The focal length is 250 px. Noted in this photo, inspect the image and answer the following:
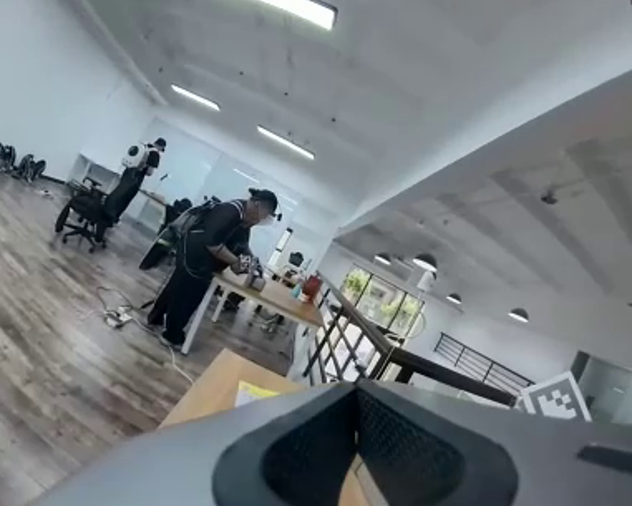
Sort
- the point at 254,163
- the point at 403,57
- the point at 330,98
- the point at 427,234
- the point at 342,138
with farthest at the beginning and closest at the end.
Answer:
the point at 427,234
the point at 254,163
the point at 342,138
the point at 330,98
the point at 403,57

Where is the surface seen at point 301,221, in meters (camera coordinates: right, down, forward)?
(-0.333, -0.690, 5.484)

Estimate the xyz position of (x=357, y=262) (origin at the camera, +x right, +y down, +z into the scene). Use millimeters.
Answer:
(1149, 280, 6889)

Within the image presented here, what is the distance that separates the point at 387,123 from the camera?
354.8 cm

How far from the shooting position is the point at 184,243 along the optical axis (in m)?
1.805

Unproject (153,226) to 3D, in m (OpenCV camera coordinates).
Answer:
(-3.470, -0.560, 4.959)

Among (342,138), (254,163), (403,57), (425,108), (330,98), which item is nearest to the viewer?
(403,57)

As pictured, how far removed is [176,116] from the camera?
4.824m

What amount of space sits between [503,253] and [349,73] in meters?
4.744

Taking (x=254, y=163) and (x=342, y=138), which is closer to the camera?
(x=342, y=138)

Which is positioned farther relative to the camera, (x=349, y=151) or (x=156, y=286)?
(x=349, y=151)

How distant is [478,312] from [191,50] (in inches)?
353.42

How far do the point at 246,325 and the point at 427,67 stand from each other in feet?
12.537

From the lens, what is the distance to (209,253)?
179.5cm

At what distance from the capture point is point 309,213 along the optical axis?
5.516 metres

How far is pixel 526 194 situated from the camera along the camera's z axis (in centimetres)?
283.4

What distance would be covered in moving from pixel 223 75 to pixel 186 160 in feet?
6.281

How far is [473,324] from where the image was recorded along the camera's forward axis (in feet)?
18.752

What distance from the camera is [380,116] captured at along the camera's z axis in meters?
3.491

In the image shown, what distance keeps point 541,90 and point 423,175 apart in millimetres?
1101

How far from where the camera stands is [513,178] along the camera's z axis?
2.815 m

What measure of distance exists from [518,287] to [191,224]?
22.857 ft

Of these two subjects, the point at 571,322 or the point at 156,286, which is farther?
the point at 571,322
